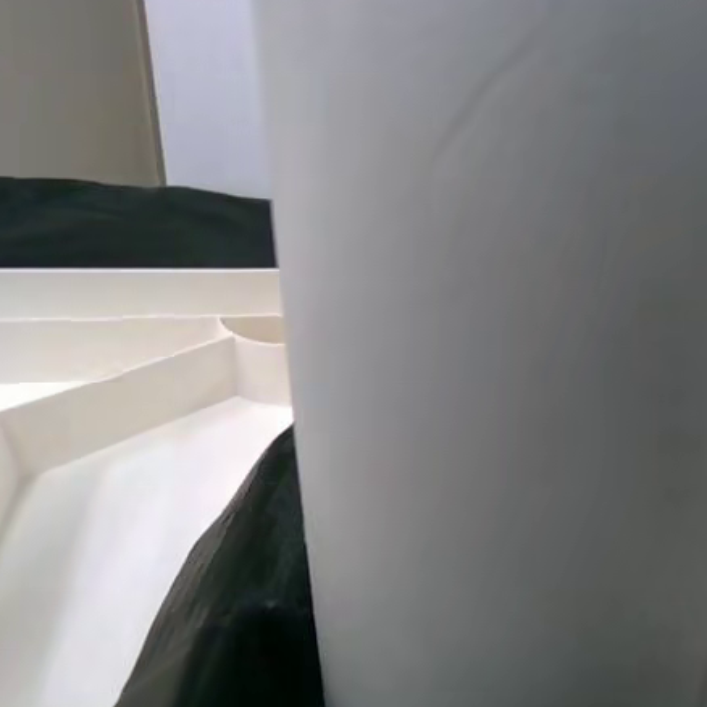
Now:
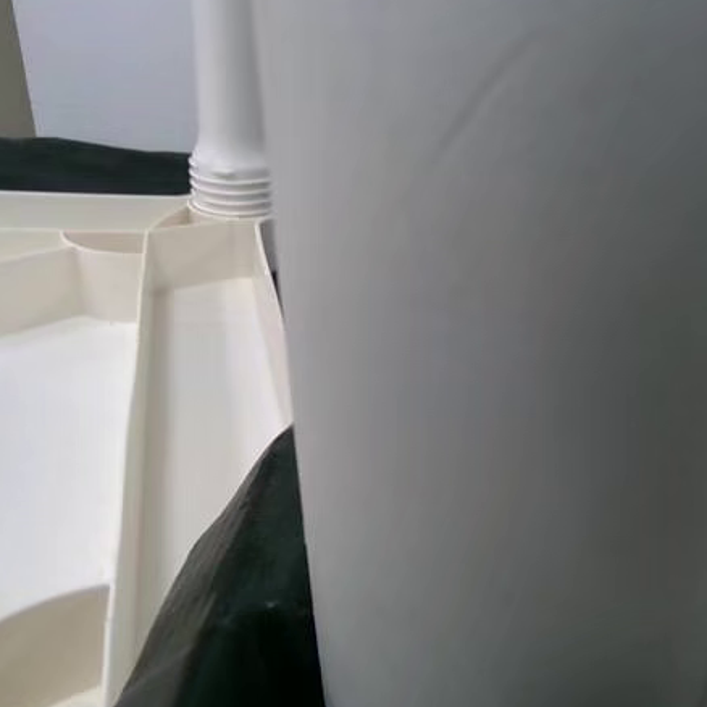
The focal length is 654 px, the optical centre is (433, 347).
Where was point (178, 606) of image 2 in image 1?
on the gripper
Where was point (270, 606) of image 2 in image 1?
on the gripper
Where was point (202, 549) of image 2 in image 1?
on the gripper
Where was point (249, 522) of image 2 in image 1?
on the gripper
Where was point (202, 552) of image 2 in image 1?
on the gripper
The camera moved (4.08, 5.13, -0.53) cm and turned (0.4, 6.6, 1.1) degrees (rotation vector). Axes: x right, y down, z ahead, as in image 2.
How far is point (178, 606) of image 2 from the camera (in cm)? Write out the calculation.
Match in image 1: it moves with the camera, so can't triangulate
Depth ≈ 6.1 cm
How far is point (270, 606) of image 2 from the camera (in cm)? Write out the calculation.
Match in image 1: it moves with the camera, so can't triangulate
Depth ≈ 5.7 cm
